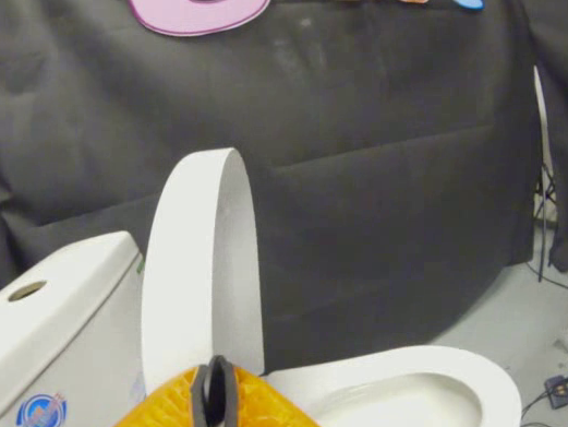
distance from camera to the surface at (354, 189)? Measure in cm. Format: JSON

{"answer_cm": 74.9}

Can you tell how far the surface at (24, 3) is from the camera? Measure in cm. Format: JSON

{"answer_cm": 44.3}

For this image, determine the depth of the surface at (58, 366). Measure in cm. Format: JSON

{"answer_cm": 22.1}

